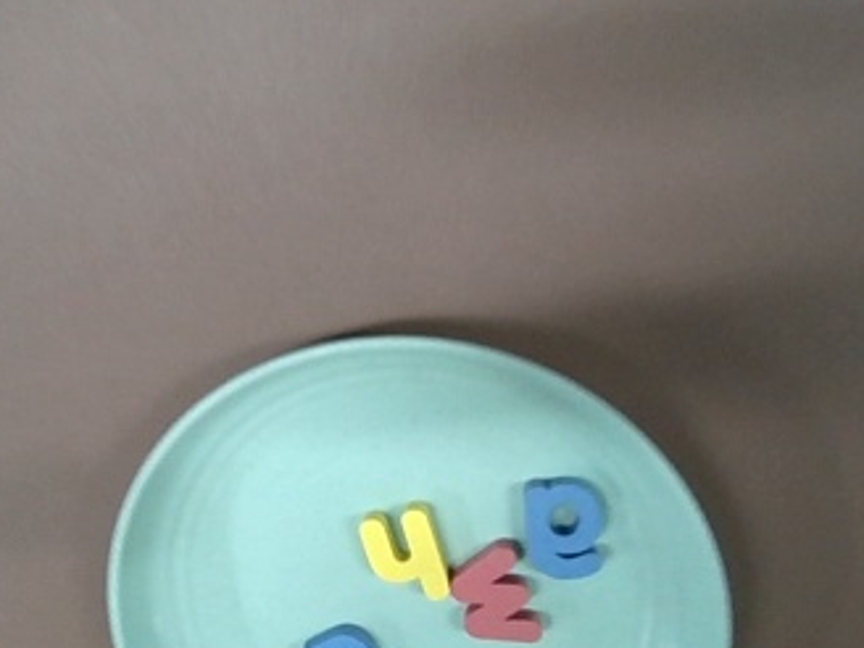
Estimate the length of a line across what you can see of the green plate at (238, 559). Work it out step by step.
True span ≈ 19.8 cm
Edge pixels: (111, 609), (728, 609)
Span in the image = 728 - 111 = 617 px
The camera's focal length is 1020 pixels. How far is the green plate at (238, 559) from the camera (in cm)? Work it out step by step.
Depth = focal length * true span / span in the image = 1020 * 19.8 / 617 = 32.7 cm
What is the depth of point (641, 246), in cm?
30.6
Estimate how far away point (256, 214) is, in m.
0.324
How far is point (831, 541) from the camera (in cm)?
32.2
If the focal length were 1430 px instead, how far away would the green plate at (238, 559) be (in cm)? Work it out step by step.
Depth = focal length * true span / span in the image = 1430 * 19.8 / 617 = 45.9 cm
